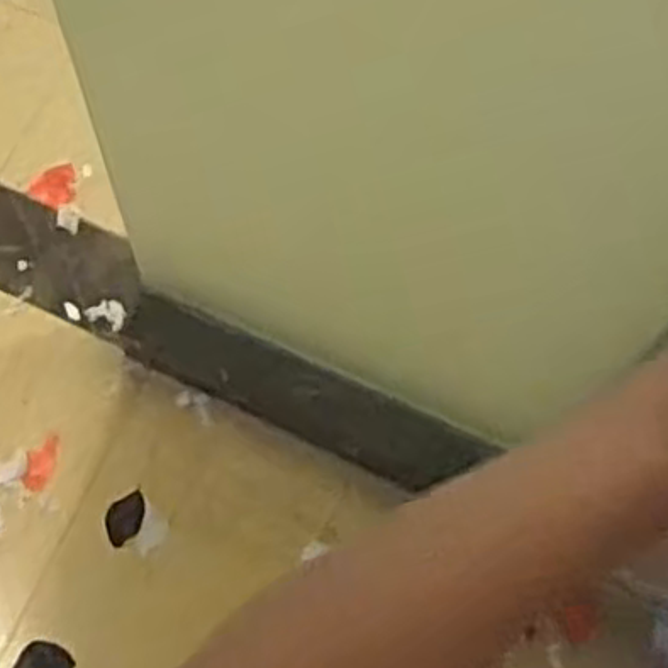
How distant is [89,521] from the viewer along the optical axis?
55.15 inches

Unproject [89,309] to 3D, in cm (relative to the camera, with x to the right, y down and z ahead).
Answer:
(-34.6, -3.4, 148.6)

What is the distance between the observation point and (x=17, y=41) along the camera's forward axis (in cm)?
162.6

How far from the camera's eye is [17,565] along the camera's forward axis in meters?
1.383

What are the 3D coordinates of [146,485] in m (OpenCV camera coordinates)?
(-0.248, 0.196, 1.417)

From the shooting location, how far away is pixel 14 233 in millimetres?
1536

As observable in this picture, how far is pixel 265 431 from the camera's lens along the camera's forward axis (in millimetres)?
1436

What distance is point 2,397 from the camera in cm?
144.5

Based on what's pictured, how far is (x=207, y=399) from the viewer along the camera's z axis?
1445 millimetres

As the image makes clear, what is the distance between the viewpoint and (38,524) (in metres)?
1.399

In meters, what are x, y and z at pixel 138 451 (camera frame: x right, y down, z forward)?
(-0.261, 0.154, 1.425)

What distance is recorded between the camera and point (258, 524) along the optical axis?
1.402 meters
